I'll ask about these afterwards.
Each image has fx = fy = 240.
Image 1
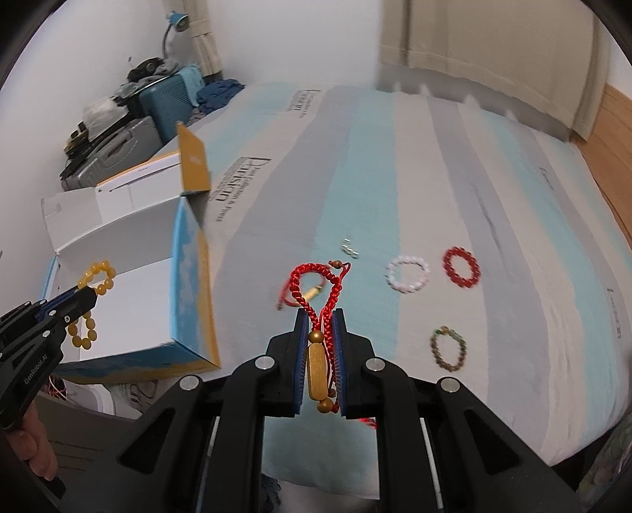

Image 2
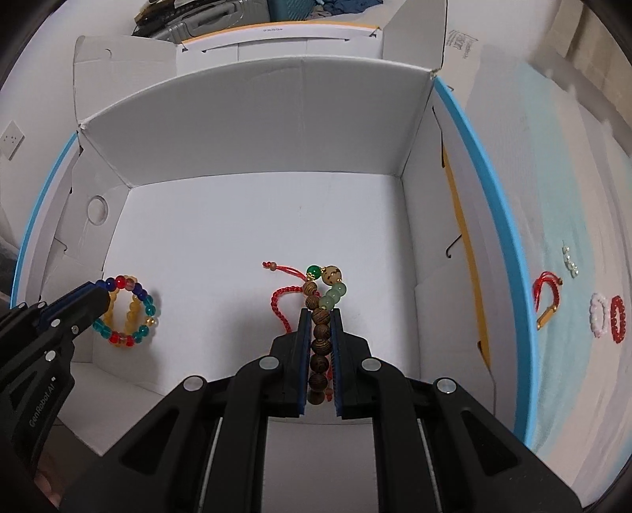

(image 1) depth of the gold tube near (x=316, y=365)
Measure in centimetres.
~10.7 centimeters
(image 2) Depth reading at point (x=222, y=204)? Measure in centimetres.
~21.6 centimeters
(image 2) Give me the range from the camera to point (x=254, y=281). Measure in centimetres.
~18.8 centimeters
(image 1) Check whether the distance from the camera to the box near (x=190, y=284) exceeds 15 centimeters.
yes
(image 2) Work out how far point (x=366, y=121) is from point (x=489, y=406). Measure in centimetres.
~20.2 centimeters
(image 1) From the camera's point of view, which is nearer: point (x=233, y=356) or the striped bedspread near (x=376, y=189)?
point (x=233, y=356)
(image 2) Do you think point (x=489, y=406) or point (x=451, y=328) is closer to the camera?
point (x=489, y=406)
